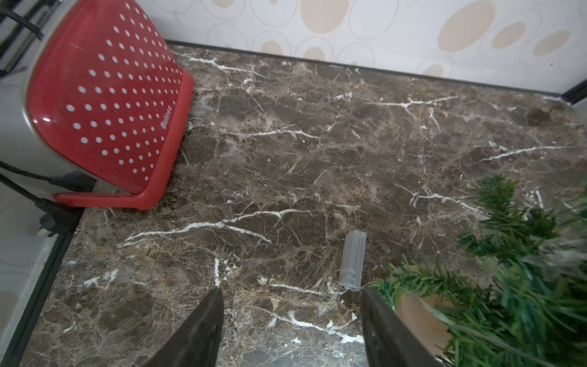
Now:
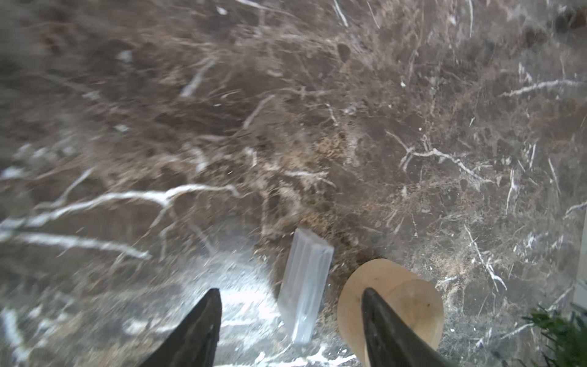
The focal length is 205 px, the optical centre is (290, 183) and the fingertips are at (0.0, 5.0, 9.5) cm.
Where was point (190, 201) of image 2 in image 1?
[290, 216]
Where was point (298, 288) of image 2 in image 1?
[348, 259]
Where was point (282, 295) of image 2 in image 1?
[340, 278]
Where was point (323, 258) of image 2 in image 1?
[361, 237]
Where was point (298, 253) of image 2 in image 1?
[347, 241]
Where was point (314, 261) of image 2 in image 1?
[355, 240]
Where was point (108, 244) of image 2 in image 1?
[256, 233]
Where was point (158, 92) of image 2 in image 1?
[279, 171]
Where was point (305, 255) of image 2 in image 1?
[350, 239]
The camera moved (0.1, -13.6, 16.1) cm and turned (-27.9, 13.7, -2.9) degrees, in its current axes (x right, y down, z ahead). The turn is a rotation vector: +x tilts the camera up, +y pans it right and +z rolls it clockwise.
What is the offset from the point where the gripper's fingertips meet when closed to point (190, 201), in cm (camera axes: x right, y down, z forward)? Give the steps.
Match in image 1: (290, 216)
Lens distortion: small
With the camera's turn undone = (290, 216) rotated by (27.9, -13.7, 2.9) degrees = (239, 111)
Parallax in y = 111 - 201 = -90 px
Pixels from centre = 111 - 183 = -72 px
Depth = (focal length * move down - pixels from centre * move ahead) / parallax = (205 * (-13.6) - (-72) * 16.1) / (-90) = (-2788 - (-1159.2)) / (-90) = -1628.8 / (-90) = 18.1 cm
Right of the camera = (x - centre x) * depth / focal length = (190 - 290) * 18.1 / 205 = -8.8 cm
Down from the camera = (y - centre y) * depth / focal length = (201 - 183) * 18.1 / 205 = 1.6 cm
From the fingertips = (right, down, depth) - fingertips = (-8.8, 1.6, 18.1) - (0.0, 5.0, 9.5) = (-8.8, -3.4, 8.6) cm
If I closed now, would that point be between the fingertips? no
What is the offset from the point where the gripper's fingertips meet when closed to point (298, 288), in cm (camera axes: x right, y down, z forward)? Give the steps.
Match in image 1: (348, 259)
Lens distortion: small
With the camera's turn undone = (348, 259) rotated by (27.9, -13.7, 2.9) degrees = (294, 156)
Parallax in y = 156 - 288 = -132 px
Pixels from centre = 156 - 183 = -27 px
Depth = (focal length * move down - pixels from centre * move ahead) / parallax = (205 * (-13.6) - (-27) * 16.1) / (-132) = (-2788 - (-434.7)) / (-132) = -2353.3 / (-132) = 17.8 cm
Right of the camera ≈ 0.7 cm
Down from the camera ≈ 8.6 cm
From the fingertips = (right, down, depth) - fingertips = (0.7, 8.6, 17.8) - (0.0, 5.0, 9.5) = (0.7, 3.6, 8.3) cm
If I closed now, would that point be between the fingertips? no
